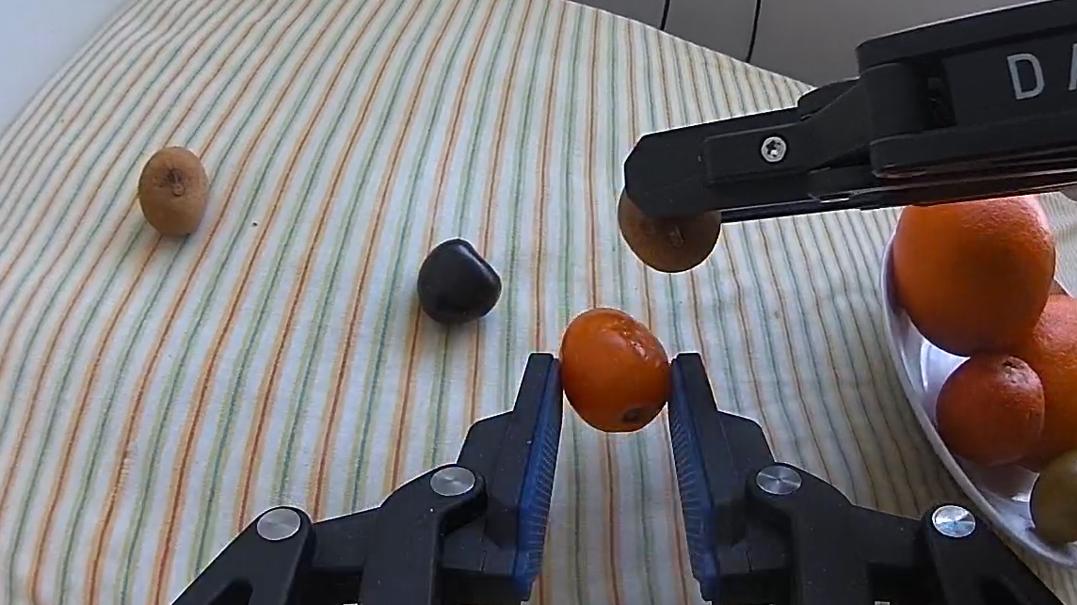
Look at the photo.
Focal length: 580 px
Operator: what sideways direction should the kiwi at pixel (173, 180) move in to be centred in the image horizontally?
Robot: right
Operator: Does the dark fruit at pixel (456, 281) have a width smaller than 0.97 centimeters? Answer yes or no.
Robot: no
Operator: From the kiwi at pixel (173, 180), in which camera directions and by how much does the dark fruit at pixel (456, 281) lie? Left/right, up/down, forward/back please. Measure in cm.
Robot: 8.8 centimeters to the right, 2.9 centimeters down and 2.0 centimeters forward
